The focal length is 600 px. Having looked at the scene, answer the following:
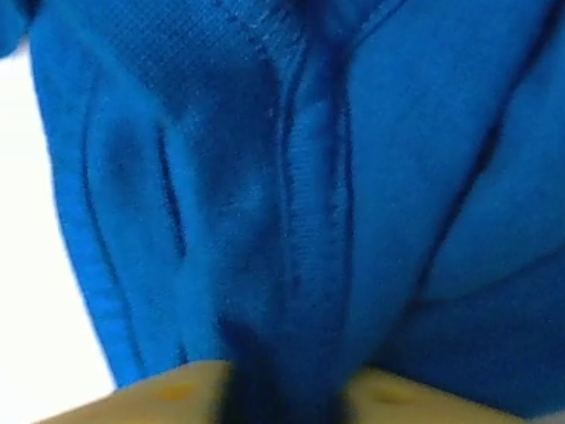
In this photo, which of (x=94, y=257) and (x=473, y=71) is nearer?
(x=473, y=71)

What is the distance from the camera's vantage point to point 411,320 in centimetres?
8.1

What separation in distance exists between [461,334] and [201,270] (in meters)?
0.04

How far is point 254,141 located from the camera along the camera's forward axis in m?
0.08

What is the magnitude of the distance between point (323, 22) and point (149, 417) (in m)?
0.05

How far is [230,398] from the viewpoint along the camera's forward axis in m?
0.08

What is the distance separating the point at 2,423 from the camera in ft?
0.49

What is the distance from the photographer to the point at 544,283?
0.239ft

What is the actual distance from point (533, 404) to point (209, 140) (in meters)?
0.05

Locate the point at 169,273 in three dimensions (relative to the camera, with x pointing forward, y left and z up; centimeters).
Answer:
(9.2, 1.7, -0.9)

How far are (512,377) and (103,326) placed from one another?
0.07 meters

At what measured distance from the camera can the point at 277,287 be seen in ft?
0.26

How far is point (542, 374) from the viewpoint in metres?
0.07

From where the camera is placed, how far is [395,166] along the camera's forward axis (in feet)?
0.24

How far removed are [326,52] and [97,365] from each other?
3.37 inches

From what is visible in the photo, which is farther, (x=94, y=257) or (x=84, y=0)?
(x=94, y=257)

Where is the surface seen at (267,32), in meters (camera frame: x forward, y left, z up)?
(0.070, 0.002, 0.021)

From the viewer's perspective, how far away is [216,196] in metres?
0.08

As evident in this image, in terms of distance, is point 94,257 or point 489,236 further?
point 94,257

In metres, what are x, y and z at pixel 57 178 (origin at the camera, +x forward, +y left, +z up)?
(0.102, 0.039, 0.006)

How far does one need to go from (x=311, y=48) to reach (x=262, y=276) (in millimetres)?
30
